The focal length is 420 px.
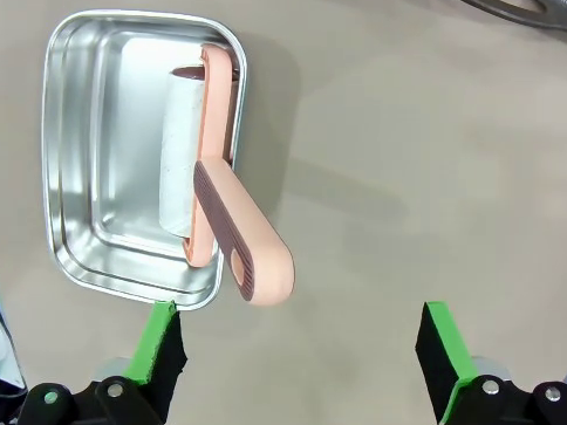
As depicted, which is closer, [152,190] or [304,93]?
[304,93]

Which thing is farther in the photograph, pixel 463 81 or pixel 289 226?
pixel 289 226

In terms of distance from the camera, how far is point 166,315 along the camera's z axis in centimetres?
12.4

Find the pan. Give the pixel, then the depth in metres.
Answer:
(98, 70), 0.270 metres

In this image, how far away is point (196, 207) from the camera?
0.808 feet

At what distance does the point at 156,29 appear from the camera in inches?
9.98

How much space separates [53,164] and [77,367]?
0.25 meters

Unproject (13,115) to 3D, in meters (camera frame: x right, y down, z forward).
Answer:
(-0.222, -0.078, 0.292)

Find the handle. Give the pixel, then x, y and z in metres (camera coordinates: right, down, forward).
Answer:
(240, 234), at (-0.016, 0.008, 0.161)

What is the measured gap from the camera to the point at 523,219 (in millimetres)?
291

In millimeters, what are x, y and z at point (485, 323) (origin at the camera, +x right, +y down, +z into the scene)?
(173, 97, 330)

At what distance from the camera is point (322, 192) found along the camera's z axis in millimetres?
297

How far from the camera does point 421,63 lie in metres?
0.26

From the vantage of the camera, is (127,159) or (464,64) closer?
(464,64)

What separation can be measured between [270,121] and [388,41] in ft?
0.31

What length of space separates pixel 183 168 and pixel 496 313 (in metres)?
0.28

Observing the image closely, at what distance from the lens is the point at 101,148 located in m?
0.29

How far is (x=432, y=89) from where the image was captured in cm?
26.2

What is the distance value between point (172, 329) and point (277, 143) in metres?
0.18
